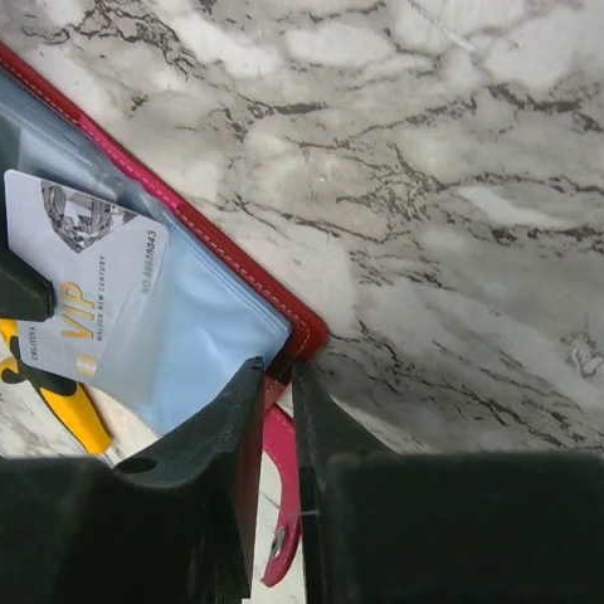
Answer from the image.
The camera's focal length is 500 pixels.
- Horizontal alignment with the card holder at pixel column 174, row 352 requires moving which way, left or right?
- Left.
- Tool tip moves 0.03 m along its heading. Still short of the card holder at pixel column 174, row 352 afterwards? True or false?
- False.
